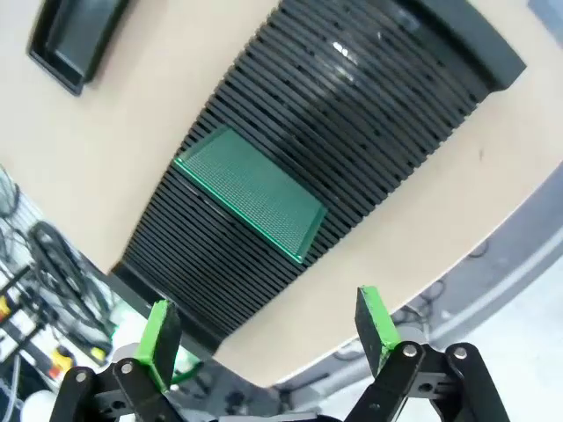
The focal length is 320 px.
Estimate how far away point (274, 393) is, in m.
2.00
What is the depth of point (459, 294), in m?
1.36
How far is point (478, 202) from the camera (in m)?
0.27
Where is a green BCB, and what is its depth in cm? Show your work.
Position in the image: (252, 193)
Edges: (197, 142), (313, 237)
Size in the image = √((313 - 197)² + (237 - 142)²) = 150 px
Actual size ≈ 12.2 cm
Distance from the camera = focal length · actual size / size in the image = 320 · 12.2 / 150 = 26.0 cm
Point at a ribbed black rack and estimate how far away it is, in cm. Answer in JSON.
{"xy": [369, 132], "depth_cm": 25.1}
